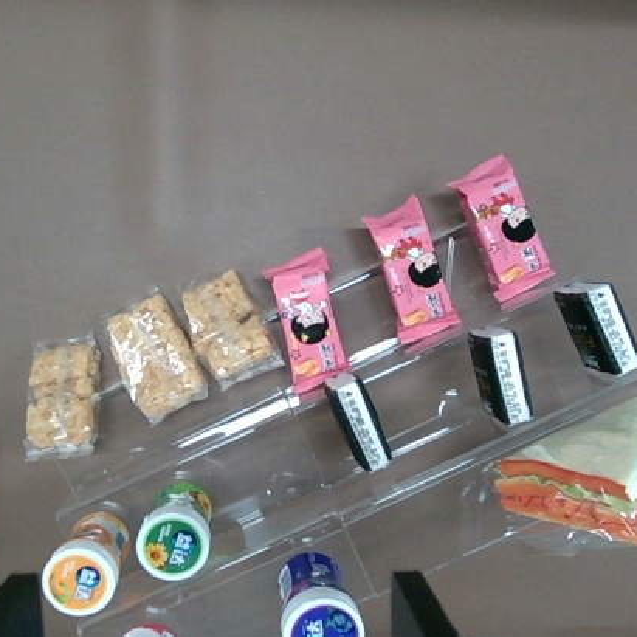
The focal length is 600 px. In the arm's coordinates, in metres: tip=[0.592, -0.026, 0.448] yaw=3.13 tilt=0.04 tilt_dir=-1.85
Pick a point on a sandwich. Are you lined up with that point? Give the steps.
Sandwich: at (605, 476)
Where the gripper would land: (248, 385)
Error right in the picture ≈ 0.234 m
Error up in the picture ≈ -0.040 m
Picture right, in the arm's axes = (cos(yaw), sin(yaw)) = (cos(3.13), sin(3.13)) = (-1.000, 0.012)
Picture up, in the arm's axes = (-sin(yaw), cos(yaw)) = (-0.012, -1.000)
Move = error right × picture right + error up × picture up = 0.234 × (-1.000, 0.012) + (-0.040) × (-0.012, -1.000) = (-0.234, 0.043) m
Target = tip + move = (0.592, -0.026) + (-0.234, 0.043) = (0.358, 0.017) m
Distance to move = √((-0.234)² + 0.043²) = 0.238 m
Lined up (within 0.02 m)? 0.238 ≥ 0.02, so no
